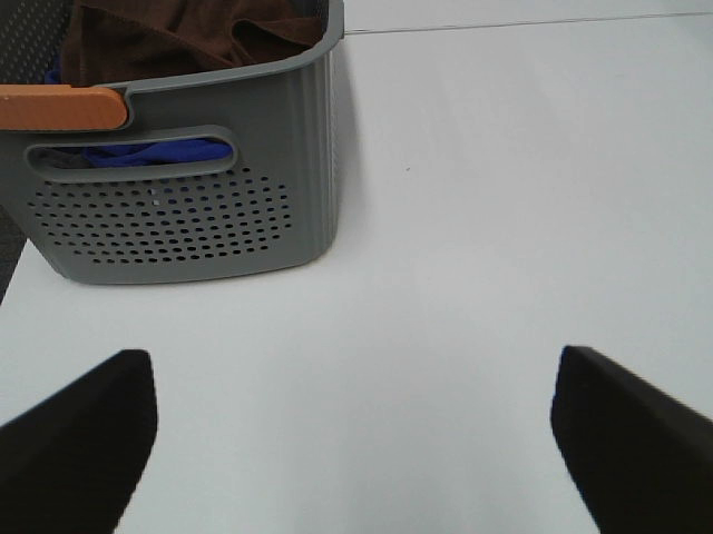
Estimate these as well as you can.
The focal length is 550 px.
sensor-to-orange handle distance - 0.288 metres
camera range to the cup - Not in this picture
point (569, 503) depth value - 0.328 metres
deeper object, point (154, 109) vs point (691, 145) - Point (691, 145)
